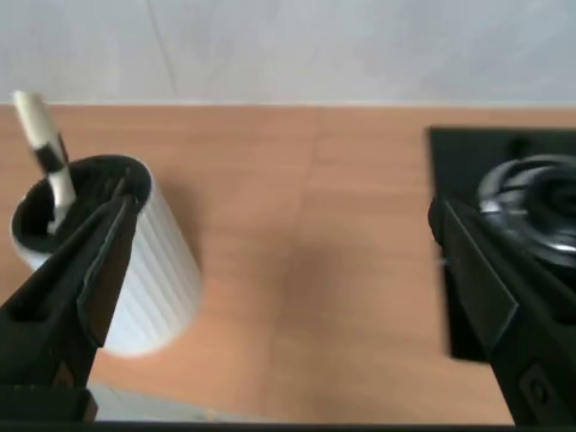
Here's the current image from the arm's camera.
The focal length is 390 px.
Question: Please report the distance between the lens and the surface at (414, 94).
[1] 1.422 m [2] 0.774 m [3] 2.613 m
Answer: [2]

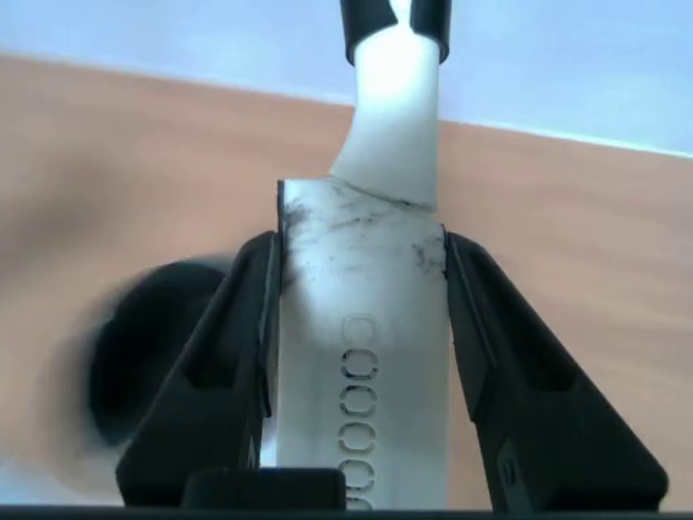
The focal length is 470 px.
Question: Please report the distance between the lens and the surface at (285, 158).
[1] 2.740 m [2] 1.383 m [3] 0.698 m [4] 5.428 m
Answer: [3]

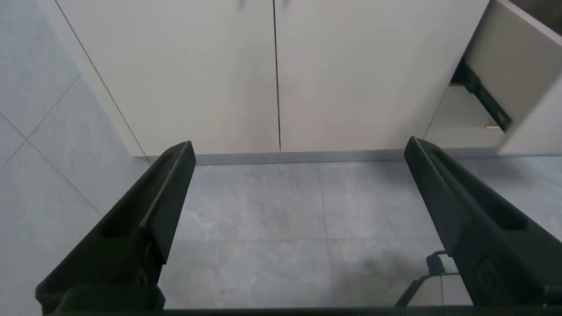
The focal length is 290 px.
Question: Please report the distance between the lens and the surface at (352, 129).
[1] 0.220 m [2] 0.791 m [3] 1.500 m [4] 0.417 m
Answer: [2]

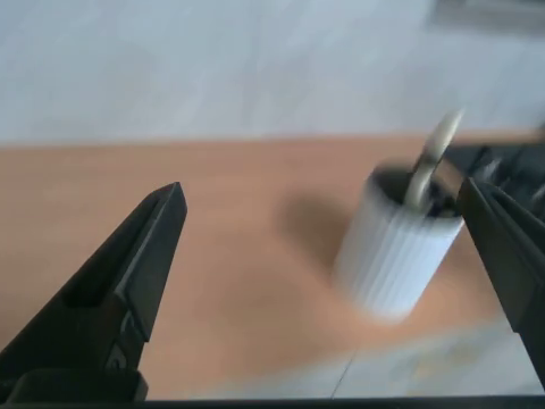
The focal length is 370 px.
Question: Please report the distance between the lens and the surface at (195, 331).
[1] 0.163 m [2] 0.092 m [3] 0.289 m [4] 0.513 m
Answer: [4]

